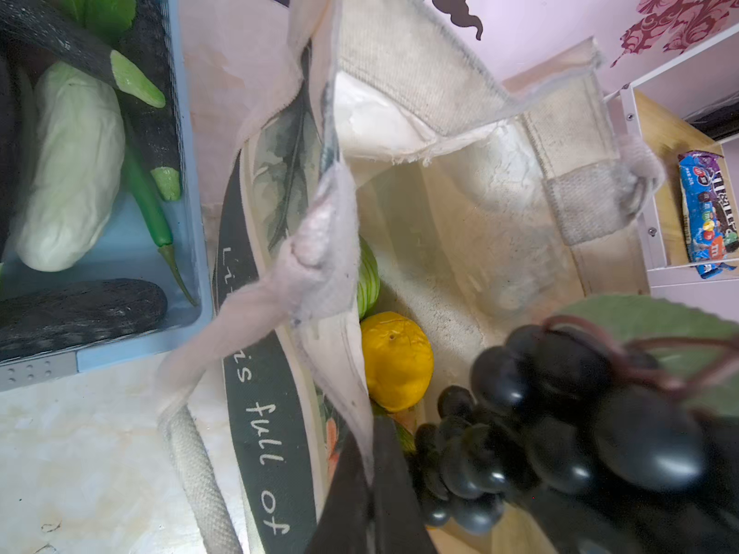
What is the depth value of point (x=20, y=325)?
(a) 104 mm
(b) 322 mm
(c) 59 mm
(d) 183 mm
(d) 183 mm
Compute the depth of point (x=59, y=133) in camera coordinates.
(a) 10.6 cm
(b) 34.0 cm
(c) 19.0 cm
(c) 19.0 cm
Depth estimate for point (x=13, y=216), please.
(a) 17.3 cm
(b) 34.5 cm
(a) 17.3 cm
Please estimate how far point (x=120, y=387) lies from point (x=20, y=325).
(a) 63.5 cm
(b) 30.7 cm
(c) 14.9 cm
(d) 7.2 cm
(d) 7.2 cm
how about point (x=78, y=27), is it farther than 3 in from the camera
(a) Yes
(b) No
(a) Yes
